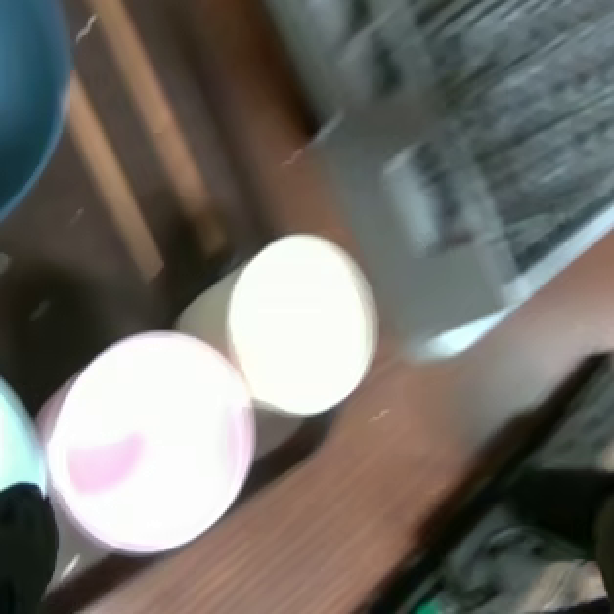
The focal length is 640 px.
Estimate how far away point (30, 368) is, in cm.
28.9
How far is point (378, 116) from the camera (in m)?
0.371
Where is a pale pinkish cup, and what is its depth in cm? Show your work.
Position in the image: (149, 421)
Opposite edges: (68, 516), (236, 369)
Size in pixels = sqrt((236 - 68)**2 + (516 - 369)**2) = 223 px
Physical size ~ 8.3 cm
Distance from the camera = focal length * physical size / size in pixels = 640 * 8.3 / 223 = 23.8 cm
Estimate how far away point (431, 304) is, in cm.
40.2
